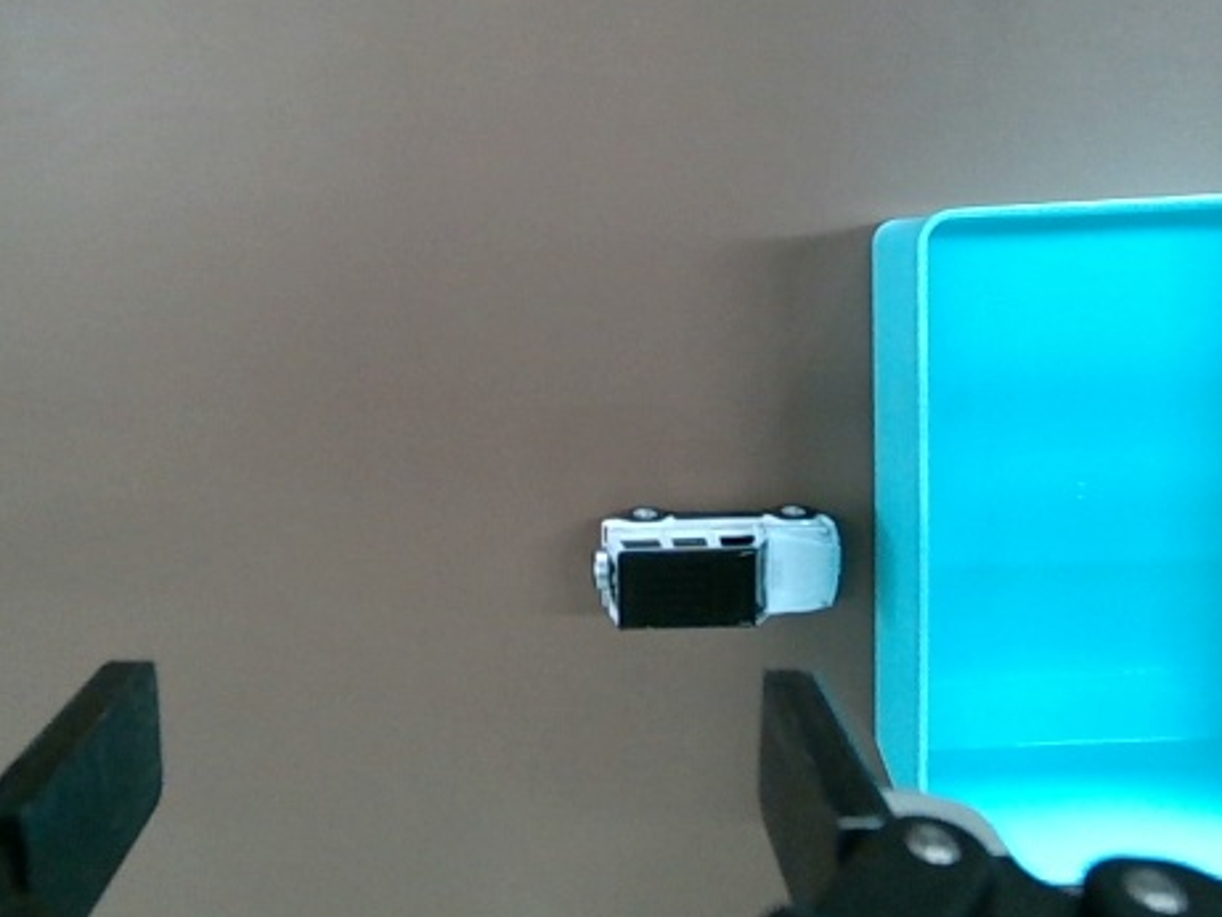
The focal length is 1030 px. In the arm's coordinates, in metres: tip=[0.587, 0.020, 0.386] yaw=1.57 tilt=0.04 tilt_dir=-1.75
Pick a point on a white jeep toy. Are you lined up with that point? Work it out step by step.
White jeep toy: pixel (717, 568)
Where the gripper would land: (537, 346)
Offset right in the image ≈ 0.090 m
Offset up in the image ≈ -0.108 m
Image right, in the arm's axes = (cos(yaw), sin(yaw)) = (cos(1.57), sin(1.57)) = (0.001, 1.000)
Image up, in the arm's axes = (-sin(yaw), cos(yaw)) = (-1.000, 0.001)
Move = offset right × image right + offset up × image up = 0.090 × (0.001, 1.000) + (-0.108) × (-1.000, 0.001) = (0.108, 0.090) m
Target = tip + move = (0.587, 0.020) + (0.108, 0.090) = (0.695, 0.110) m
Distance to move = √(0.108² + 0.090²) = 0.141 m
Lined up (within 0.02 m)? 0.141 ≥ 0.02, so no
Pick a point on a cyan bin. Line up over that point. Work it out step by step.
Cyan bin: pixel (899, 467)
Where the gripper would land: (537, 346)
Offset right in the image ≈ 0.178 m
Offset up in the image ≈ -0.054 m
Image right, in the arm's axes = (cos(yaw), sin(yaw)) = (cos(1.57), sin(1.57)) = (0.001, 1.000)
Image up, in the arm's axes = (-sin(yaw), cos(yaw)) = (-1.000, 0.001)
Move = offset right × image right + offset up × image up = 0.178 × (0.001, 1.000) + (-0.054) × (-1.000, 0.001) = (0.054, 0.178) m
Target = tip + move = (0.587, 0.020) + (0.054, 0.178) = (0.641, 0.198) m
Distance to move = √(0.054² + 0.178²) = 0.186 m
Lined up before moving (within 0.02 m)? 0.186 ≥ 0.02, so no
